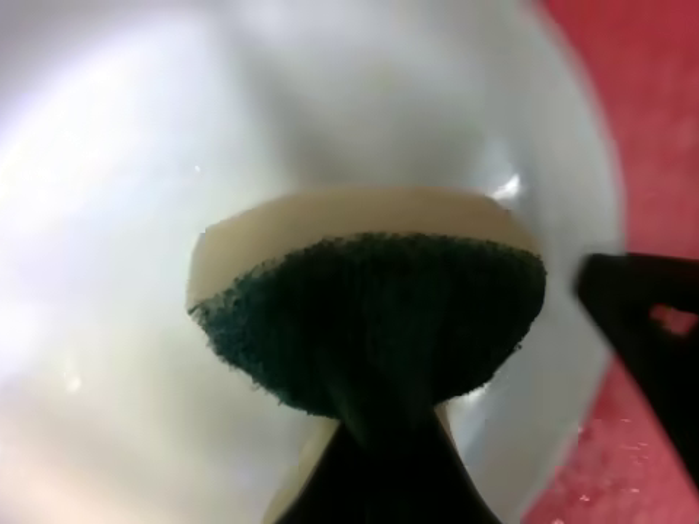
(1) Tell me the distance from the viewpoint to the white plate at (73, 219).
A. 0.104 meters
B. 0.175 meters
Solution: A
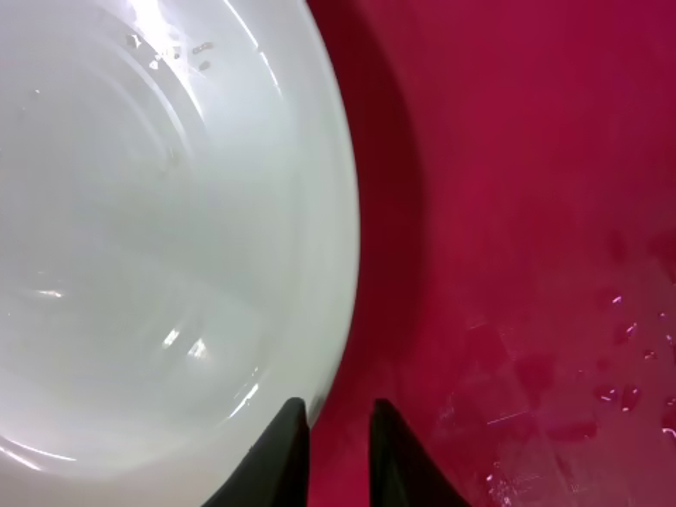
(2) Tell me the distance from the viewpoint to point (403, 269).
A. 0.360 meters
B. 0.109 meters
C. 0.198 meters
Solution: B
